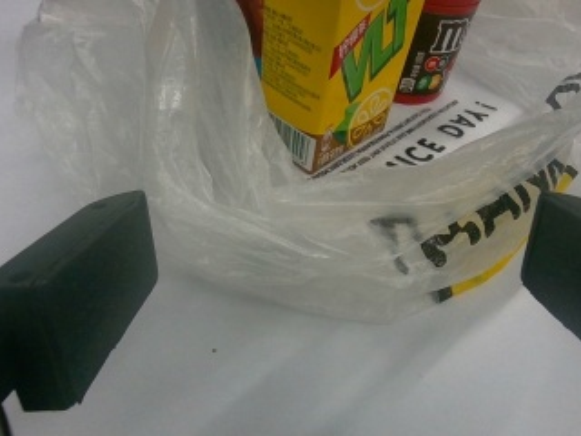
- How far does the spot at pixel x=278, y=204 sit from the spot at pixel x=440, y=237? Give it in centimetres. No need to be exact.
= 6
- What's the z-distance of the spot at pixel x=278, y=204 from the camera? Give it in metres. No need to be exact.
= 0.13
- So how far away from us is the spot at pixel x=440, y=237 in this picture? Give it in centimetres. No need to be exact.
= 13
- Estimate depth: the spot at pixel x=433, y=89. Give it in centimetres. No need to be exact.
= 25
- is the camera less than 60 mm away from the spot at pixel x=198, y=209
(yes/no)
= No
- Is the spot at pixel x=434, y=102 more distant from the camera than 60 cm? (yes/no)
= No
